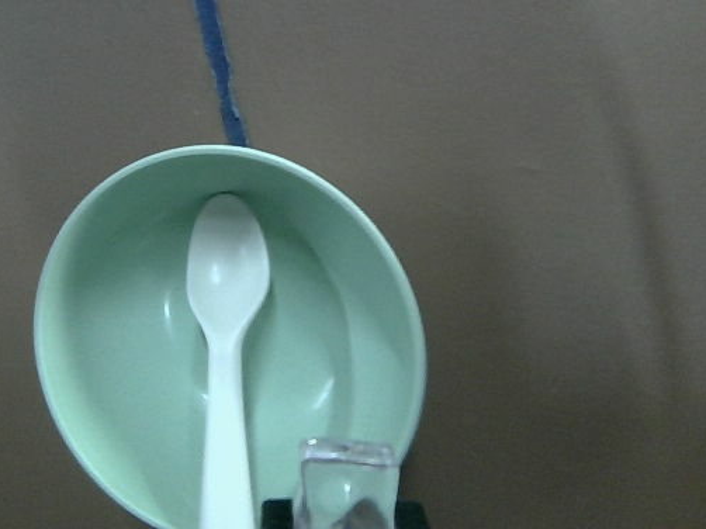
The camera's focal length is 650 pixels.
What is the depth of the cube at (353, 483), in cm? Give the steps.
Physical span ≈ 2.2 cm
Edges: (300, 483), (398, 483)
Span in pixels = 398 − 300 = 98 px
Depth = focal length × physical span / span in pixels = 650 × 2.2 / 98 = 14.6 cm
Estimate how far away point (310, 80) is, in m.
0.259
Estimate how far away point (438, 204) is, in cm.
25.1
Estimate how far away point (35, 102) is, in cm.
29.0
